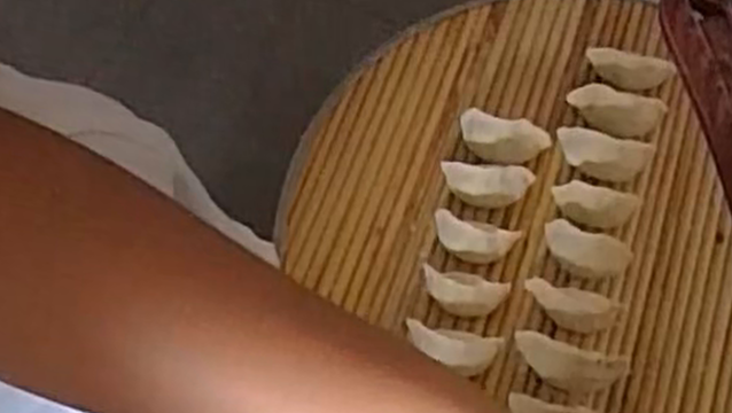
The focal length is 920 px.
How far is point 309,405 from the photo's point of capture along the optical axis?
25.8cm

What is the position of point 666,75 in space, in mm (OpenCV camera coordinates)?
(201, -88, 620)

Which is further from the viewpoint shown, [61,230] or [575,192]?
[575,192]

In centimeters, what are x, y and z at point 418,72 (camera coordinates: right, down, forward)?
(3.6, -9.2, 63.8)

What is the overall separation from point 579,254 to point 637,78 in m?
0.130

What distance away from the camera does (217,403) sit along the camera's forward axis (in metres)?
0.265

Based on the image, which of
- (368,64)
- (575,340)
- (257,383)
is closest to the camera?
(257,383)

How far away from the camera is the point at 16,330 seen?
26.3 centimetres

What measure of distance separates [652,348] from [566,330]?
6.0 cm

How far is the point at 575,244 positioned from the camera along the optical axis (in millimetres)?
590

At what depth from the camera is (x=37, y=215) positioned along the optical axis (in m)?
0.263

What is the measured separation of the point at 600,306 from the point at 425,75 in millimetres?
197

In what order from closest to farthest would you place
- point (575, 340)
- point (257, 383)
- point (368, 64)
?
1. point (257, 383)
2. point (575, 340)
3. point (368, 64)

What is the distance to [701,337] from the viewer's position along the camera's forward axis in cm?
59.6

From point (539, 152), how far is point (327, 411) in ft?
1.279

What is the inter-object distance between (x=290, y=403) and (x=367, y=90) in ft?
1.317

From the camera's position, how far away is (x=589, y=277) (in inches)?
23.11

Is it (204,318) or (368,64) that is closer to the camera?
(204,318)

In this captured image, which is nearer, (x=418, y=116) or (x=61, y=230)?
(x=61, y=230)

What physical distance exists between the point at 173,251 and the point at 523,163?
1.263 ft

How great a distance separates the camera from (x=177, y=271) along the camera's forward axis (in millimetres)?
268

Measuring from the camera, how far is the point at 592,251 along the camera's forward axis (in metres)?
0.588

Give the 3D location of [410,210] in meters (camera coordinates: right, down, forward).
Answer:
(0.030, 0.003, 0.623)
